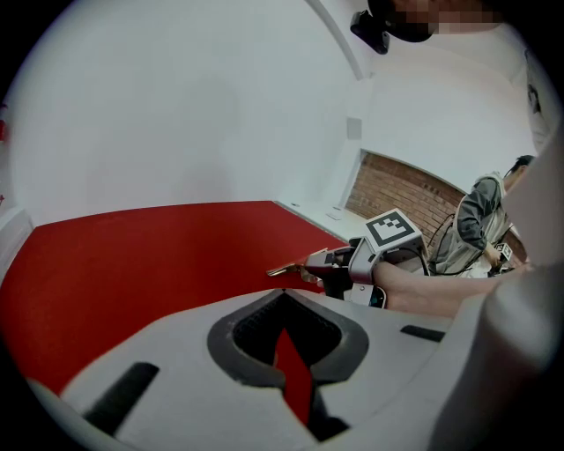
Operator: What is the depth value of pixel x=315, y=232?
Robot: Around 59.1 cm
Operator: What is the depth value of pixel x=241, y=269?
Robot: Around 29.1 cm
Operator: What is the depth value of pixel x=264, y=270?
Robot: Around 30.7 cm
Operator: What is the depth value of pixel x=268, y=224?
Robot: Around 53.2 cm
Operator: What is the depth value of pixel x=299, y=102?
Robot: Around 59.8 cm
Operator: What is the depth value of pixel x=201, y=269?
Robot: Around 25.0 cm
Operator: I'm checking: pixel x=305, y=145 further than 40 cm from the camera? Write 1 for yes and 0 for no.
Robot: 1
